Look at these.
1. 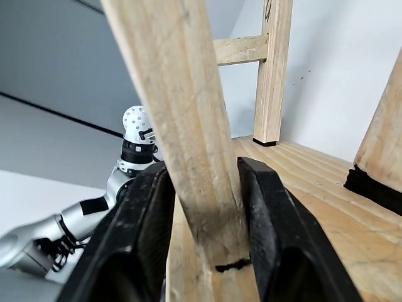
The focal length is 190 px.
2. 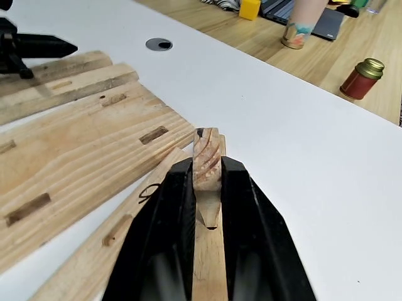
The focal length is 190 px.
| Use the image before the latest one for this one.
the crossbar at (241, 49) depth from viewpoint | 21 centimetres |
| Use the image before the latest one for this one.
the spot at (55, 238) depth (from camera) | 32 centimetres |
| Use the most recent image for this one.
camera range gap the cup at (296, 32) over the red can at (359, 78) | 9 centimetres |
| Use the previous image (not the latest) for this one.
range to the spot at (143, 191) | 7 centimetres |
